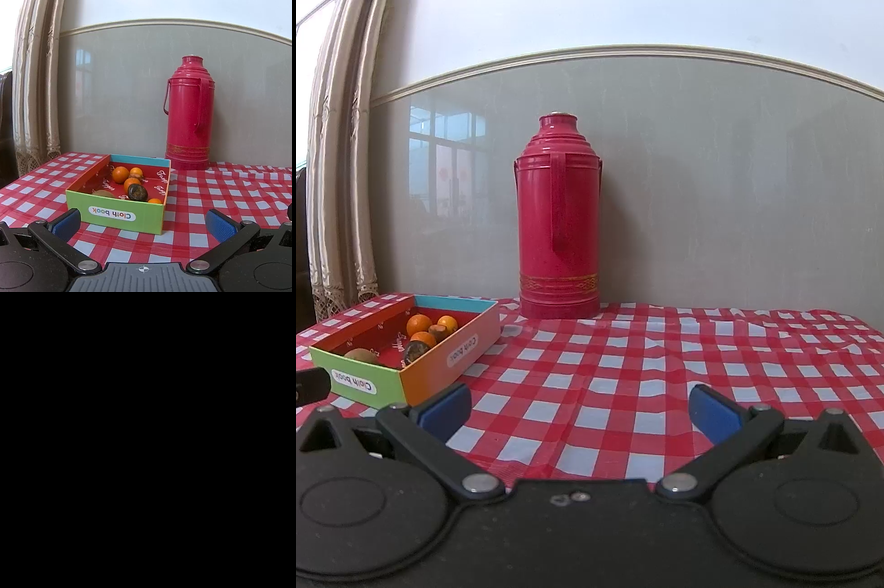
Find the difference in distance from the camera, the tall crimson metal thermos flask at (188, 115) versus the dark fruit at (137, 192). (Unit: inches) Write numbers in words. -> Seven inches
Find the difference in distance from the camera, the spot at (244, 75) versus the spot at (134, 212). (Unit: inches) Write numbers in words. -> Fourteen inches
Find the difference in distance from the camera, the red-and-white checked cloth at (233, 192) versus the shallow green-fronted cardboard box at (118, 212). (Unit: inches) Write numbers in words. -> Six inches
Find the difference in distance from the camera, the spot at (41, 65) versus the spot at (192, 68). (Unit: inches) Write numbers in words. -> Five inches
distance from camera to the spot at (262, 82)? (Unit: inches) Write numbers in words. -> Twenty-four inches
